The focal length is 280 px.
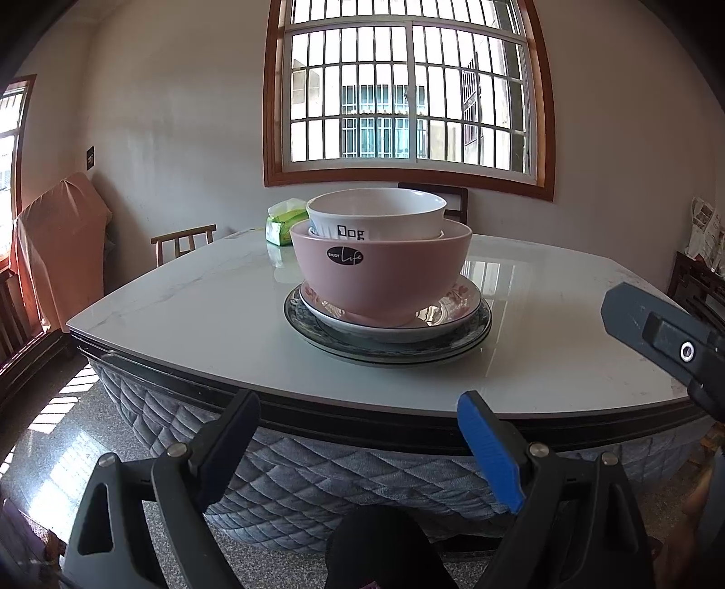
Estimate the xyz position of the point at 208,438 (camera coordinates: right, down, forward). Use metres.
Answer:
(-0.047, 0.040, 0.071)

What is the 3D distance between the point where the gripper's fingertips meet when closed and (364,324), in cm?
8.7

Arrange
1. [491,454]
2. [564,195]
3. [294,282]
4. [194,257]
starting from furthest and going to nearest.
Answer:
1. [564,195]
2. [194,257]
3. [294,282]
4. [491,454]

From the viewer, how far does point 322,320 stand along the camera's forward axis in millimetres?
232

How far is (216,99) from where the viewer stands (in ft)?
3.930

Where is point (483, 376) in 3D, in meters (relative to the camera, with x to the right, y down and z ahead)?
(0.108, 0.056, 0.217)

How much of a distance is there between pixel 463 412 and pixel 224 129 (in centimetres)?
186.0

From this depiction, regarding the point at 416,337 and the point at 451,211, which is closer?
the point at 416,337

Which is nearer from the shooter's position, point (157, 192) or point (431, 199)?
point (431, 199)

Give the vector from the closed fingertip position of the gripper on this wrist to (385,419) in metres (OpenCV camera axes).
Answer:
(0.020, 0.043, 0.060)

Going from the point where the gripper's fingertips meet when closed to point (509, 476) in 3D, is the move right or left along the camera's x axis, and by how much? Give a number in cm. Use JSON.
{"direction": "right", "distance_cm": 4.4}

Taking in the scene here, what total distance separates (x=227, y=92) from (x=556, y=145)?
1960 millimetres

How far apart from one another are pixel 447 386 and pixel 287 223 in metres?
0.573

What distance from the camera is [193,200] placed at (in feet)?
4.976

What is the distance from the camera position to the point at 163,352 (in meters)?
0.250

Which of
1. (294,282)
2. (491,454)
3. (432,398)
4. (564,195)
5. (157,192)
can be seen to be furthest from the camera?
(157,192)

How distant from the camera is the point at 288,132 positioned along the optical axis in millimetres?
1426

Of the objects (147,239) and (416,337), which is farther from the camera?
(147,239)

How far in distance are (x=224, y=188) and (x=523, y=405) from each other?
1.794 metres

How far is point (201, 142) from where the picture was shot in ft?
4.388

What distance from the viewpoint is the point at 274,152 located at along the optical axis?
1375mm

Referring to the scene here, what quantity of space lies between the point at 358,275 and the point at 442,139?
1.610 m

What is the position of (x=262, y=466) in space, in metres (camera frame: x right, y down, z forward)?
(-0.129, 0.210, 0.318)

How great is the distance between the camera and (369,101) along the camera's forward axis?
1.312m

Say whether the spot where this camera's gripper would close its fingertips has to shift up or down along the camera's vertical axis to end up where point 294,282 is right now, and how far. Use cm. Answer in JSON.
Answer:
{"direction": "up", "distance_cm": 8.1}

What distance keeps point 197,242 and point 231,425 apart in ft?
5.938

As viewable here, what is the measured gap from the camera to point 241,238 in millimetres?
796
